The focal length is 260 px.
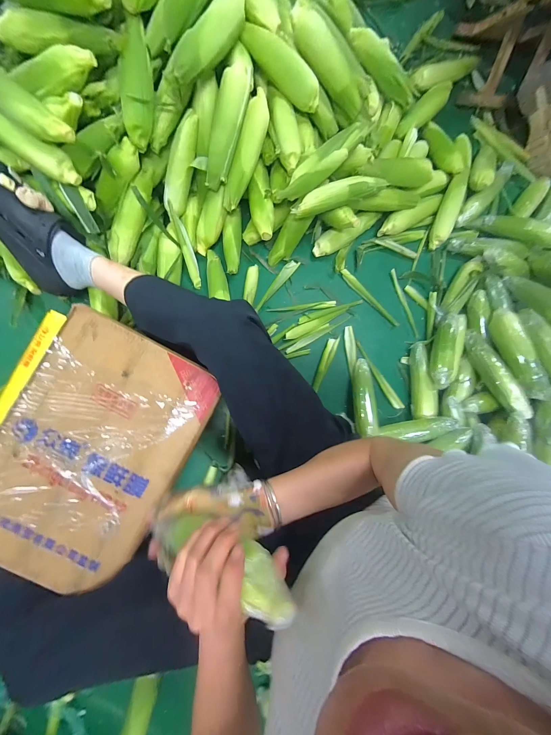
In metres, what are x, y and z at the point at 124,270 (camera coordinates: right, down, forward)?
(-0.304, -0.195, 0.518)

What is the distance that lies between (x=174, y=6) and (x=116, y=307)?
56.4 cm

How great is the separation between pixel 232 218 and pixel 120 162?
246 mm

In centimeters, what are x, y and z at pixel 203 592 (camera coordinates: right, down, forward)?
(-6.1, 18.9, 21.7)

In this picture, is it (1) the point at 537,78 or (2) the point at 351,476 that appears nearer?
(2) the point at 351,476

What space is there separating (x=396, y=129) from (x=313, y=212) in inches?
16.29

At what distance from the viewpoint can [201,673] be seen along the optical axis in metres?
0.282

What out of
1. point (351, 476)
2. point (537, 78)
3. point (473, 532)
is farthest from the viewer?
point (537, 78)

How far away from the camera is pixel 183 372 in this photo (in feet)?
1.513

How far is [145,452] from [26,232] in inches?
18.78

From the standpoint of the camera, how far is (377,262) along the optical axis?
726mm

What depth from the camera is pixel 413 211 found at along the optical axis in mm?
681

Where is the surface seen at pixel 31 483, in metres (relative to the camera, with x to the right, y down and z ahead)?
(-0.409, 0.195, 0.433)

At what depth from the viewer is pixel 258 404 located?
44.6 cm

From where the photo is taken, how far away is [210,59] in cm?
47.8

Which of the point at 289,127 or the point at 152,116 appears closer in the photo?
the point at 152,116

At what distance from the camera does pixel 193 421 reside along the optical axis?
1.517ft

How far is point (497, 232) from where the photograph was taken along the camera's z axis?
74.6 cm

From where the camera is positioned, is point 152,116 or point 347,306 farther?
point 347,306

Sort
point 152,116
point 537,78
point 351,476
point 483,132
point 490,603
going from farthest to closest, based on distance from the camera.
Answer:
1. point 483,132
2. point 537,78
3. point 152,116
4. point 351,476
5. point 490,603

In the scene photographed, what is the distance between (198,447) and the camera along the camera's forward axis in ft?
2.126

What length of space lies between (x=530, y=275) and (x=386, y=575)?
914 mm

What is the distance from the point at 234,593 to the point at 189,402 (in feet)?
0.997
